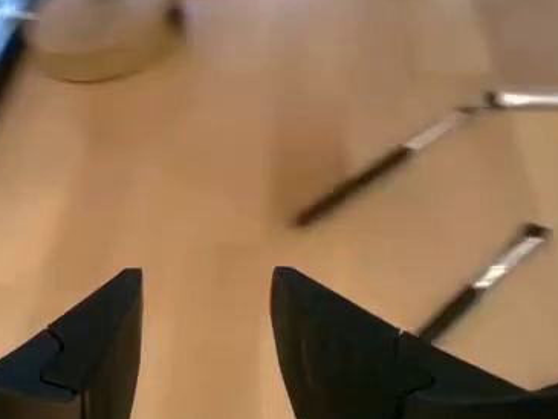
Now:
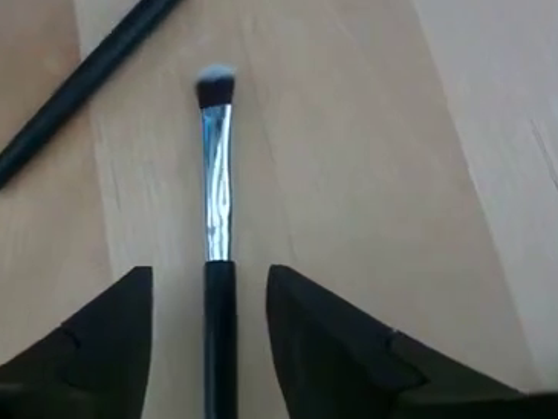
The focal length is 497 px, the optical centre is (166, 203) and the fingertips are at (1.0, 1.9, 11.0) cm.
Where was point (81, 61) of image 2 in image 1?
[345, 177]
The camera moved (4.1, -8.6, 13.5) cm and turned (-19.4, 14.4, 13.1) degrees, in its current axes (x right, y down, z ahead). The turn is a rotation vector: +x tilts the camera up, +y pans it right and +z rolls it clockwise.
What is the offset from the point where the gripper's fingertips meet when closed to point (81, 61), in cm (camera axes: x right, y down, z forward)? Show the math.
Same point in image 1: (345, 177)
Lens distortion: small
Corrected for the turn = (345, 177) rotated by (19.4, -14.4, -13.1) degrees = (192, -23)
Parallax in x = 192 - 81 = 111 px
Pixels from centre = 192 - 166 = 26 px
Depth = (focal length * move right - pixels from centre * move ahead) / parallax = (497 * 4.1 - 26 * 13.5) / 111 = (2037.7 - 351) / 111 = 1686.7 / 111 = 15.2 cm
Right of the camera = (x - centre x) * depth / focal length = (81 - 166) * 15.2 / 497 = -2.6 cm
Down from the camera = (y - centre y) * depth / focal length = (61 - 203) * 15.2 / 497 = -4.3 cm
Offset = (right, down, depth) - fingertips = (-2.6, -4.3, 15.2) - (1.0, 1.9, 11.0) = (-3.6, -6.2, 4.2) cm
If I closed now, would that point be between the fingertips? no
